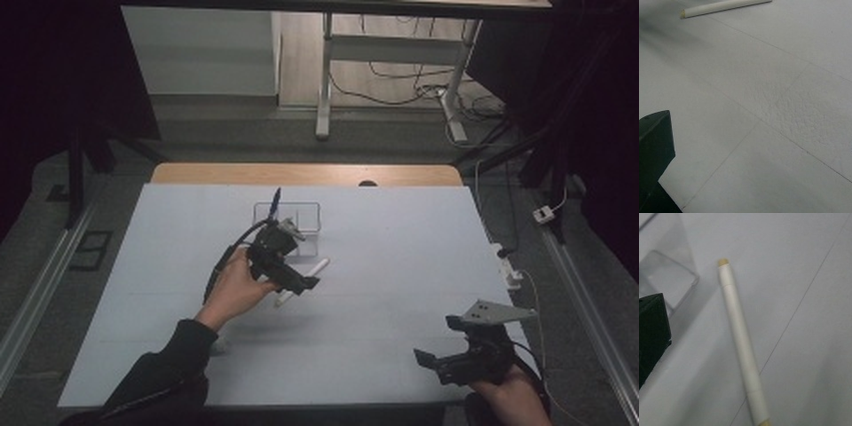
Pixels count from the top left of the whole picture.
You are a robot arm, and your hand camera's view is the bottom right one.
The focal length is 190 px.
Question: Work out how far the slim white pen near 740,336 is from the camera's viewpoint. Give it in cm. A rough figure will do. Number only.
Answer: 17

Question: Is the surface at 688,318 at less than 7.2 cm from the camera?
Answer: Nope.

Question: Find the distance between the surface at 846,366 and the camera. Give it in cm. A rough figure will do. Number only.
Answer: 16

